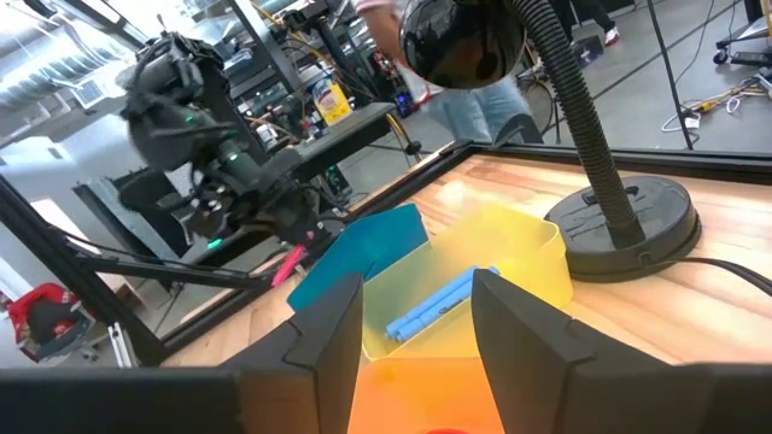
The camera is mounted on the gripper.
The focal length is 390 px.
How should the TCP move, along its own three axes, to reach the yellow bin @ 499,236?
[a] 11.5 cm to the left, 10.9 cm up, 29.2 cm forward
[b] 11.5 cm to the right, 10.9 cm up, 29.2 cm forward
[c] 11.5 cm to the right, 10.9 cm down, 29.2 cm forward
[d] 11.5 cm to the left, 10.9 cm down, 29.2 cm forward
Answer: [c]
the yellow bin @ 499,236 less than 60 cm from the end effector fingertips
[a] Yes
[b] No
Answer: [a]
